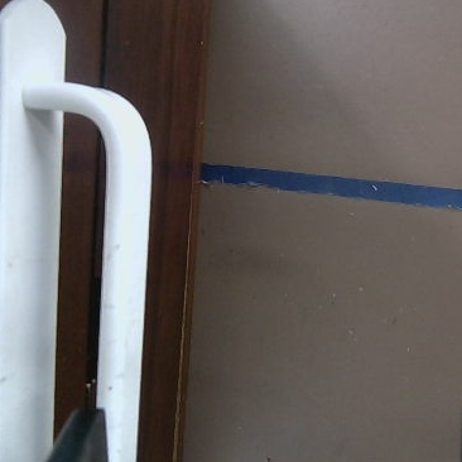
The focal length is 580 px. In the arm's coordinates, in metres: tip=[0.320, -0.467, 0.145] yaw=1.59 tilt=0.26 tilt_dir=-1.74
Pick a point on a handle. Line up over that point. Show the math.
Handle: pixel (34, 96)
Going straight down, the gripper lands at: (334, 303)
Gap right in the image ~ -0.058 m
Gap up in the image ~ 0.087 m
Image right, in the arm's axes = (cos(yaw), sin(yaw)) = (cos(1.59), sin(1.59)) = (-0.019, 1.000)
Image up, in the arm's axes = (-sin(yaw), cos(yaw)) = (-1.000, -0.019)
Move = gap right * image right + gap up * image up = -0.058 * (-0.019, 1.000) + 0.087 * (-1.000, -0.019) = (-0.086, -0.060) m
Target = tip + move = (0.320, -0.467) + (-0.086, -0.060) = (0.234, -0.527) m
Distance to move = sqrt((-0.086)**2 + (-0.060)**2) = 0.105 m
Already lined up (within 0.02 m)? 0.105 >= 0.02, so no
